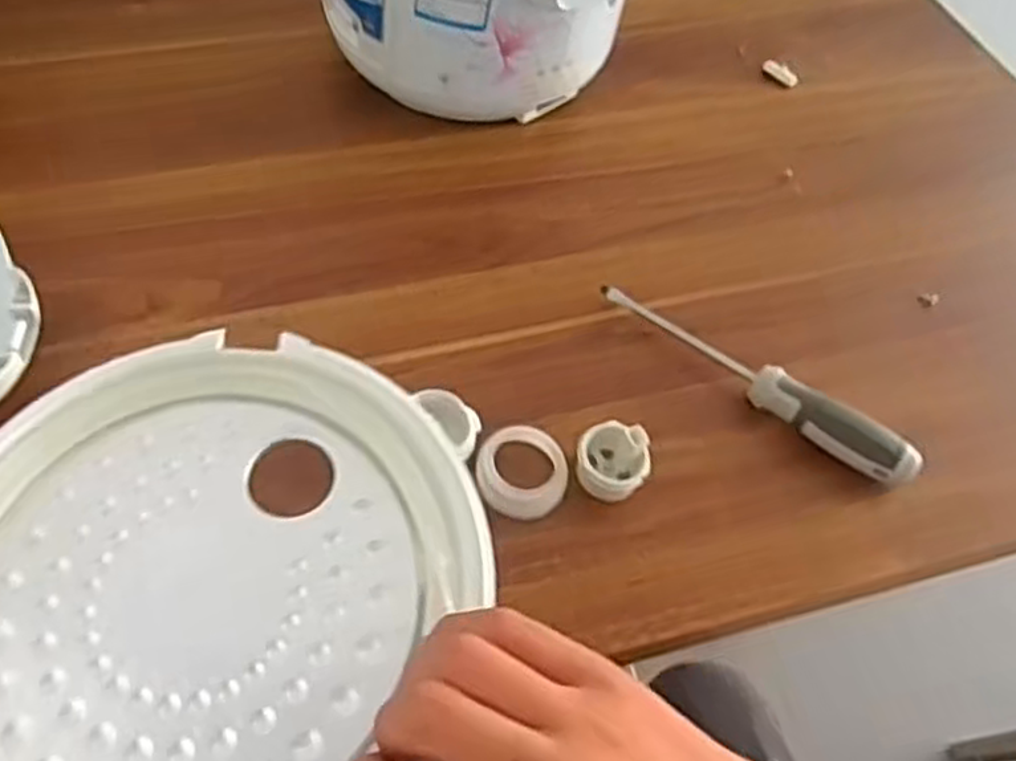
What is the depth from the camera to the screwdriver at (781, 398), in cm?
49.7
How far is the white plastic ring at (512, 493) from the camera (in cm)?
45.7
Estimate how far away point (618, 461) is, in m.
0.44
